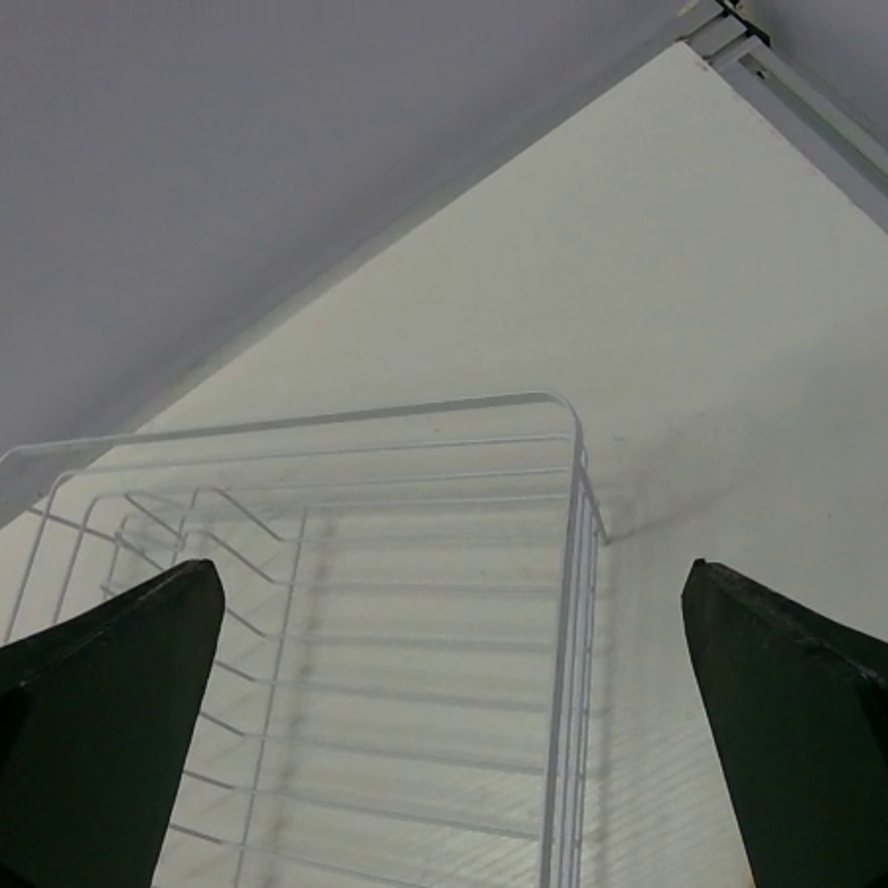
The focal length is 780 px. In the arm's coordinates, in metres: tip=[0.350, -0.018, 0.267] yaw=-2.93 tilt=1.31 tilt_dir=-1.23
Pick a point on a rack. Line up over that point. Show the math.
Rack: pixel (381, 794)
Going straight down, the gripper lands at: (701, 723)
Offset right in the picture: about -0.175 m
Offset up in the picture: about -0.029 m
Picture right, in the arm's axes = (cos(yaw), sin(yaw)) = (cos(-2.93), sin(-2.93)) = (-0.978, -0.210)
Picture up, in the arm's axes = (-sin(yaw), cos(yaw)) = (0.210, -0.978)
Move = offset right * picture right + offset up * picture up = -0.175 * (-0.978, -0.210) + (-0.029) * (0.210, -0.978) = (0.165, 0.065) m
New position = tip + move = (0.350, -0.018) + (0.165, 0.065) = (0.515, 0.047) m
Distance to move = sqrt(0.165^2 + 0.065^2) = 0.177 m
Already lined up (within 0.02 m)? 0.177 >= 0.02, so no
